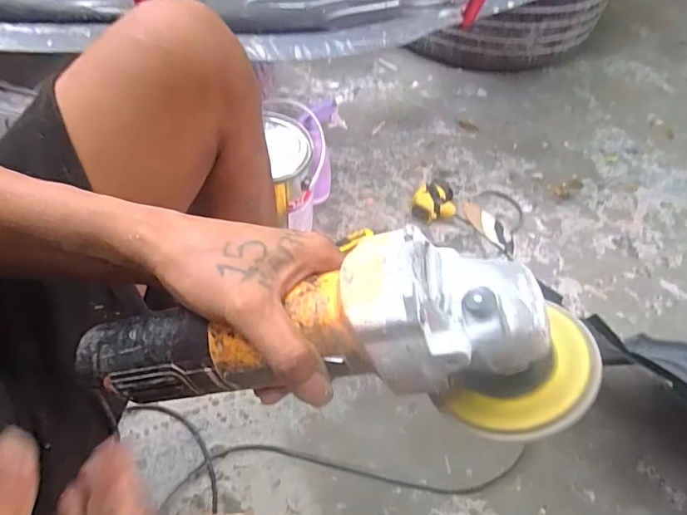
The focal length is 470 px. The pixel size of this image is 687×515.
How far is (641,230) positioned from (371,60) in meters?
0.763

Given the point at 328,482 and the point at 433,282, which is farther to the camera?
the point at 328,482

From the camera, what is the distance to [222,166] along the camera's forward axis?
1.440 feet

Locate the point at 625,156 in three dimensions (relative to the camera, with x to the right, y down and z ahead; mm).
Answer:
(651, -234, 1095)

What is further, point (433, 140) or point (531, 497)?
point (433, 140)

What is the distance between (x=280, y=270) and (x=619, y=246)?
90.2 centimetres

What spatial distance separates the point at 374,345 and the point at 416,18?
75.1 cm

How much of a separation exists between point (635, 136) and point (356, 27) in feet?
2.615

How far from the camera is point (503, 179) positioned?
103.8 centimetres

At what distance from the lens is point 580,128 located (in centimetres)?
116.4

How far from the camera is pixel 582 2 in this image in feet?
3.787

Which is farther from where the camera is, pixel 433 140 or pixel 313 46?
pixel 433 140

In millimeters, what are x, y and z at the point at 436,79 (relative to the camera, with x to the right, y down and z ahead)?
(238, -458, 1217)

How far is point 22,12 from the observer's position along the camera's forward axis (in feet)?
2.212

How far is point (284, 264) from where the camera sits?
10.00 inches

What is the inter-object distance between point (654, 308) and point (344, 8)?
0.763m

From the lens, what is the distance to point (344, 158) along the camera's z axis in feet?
3.366

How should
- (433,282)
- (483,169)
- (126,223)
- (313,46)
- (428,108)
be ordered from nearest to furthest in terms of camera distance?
1. (433,282)
2. (126,223)
3. (313,46)
4. (483,169)
5. (428,108)

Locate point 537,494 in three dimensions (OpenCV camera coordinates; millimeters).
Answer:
(273, 333, 665)

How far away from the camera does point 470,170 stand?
1.038 meters

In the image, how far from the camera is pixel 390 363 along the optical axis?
0.728 ft

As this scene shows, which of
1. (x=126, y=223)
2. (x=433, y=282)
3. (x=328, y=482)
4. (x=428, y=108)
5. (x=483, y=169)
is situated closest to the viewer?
(x=433, y=282)

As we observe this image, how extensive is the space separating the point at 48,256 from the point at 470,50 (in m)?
1.185
